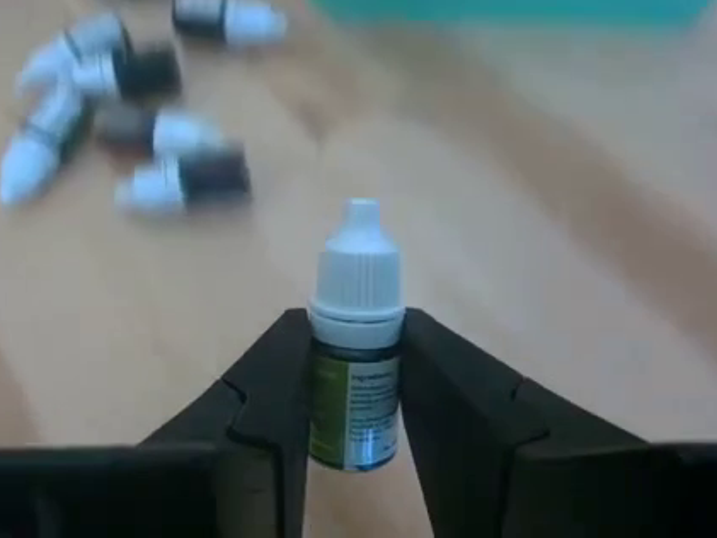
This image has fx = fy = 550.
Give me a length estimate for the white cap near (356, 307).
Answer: 2.7 cm.
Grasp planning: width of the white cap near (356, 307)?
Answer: About 1.4 cm across.
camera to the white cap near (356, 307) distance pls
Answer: It's about 9.4 cm away.
